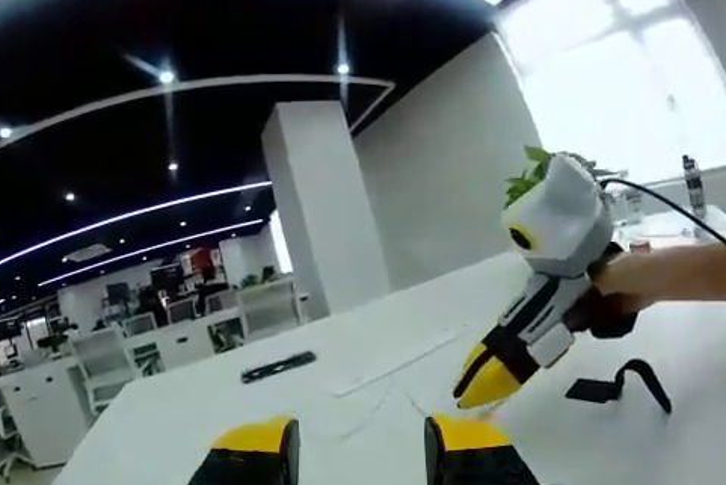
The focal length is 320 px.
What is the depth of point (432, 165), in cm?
304.9
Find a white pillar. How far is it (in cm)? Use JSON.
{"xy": [307, 144], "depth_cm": 279.3}
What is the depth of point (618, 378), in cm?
19.8
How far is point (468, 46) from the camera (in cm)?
224.2
